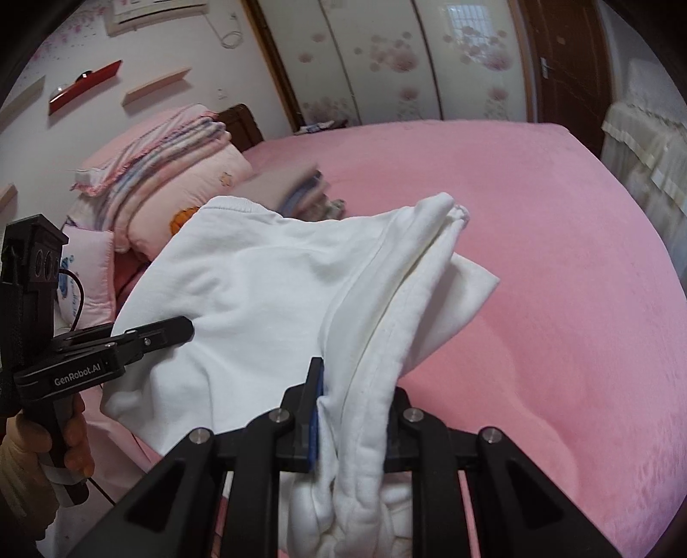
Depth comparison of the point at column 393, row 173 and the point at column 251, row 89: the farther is the point at column 251, row 89.
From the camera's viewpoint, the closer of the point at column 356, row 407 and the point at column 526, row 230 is the point at column 356, row 407.
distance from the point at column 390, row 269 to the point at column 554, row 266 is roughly 39.7 cm
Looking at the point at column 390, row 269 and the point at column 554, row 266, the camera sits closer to the point at column 390, row 269.
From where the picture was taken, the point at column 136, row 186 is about 62.5 cm away.
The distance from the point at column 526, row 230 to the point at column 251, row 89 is 223.2 cm.
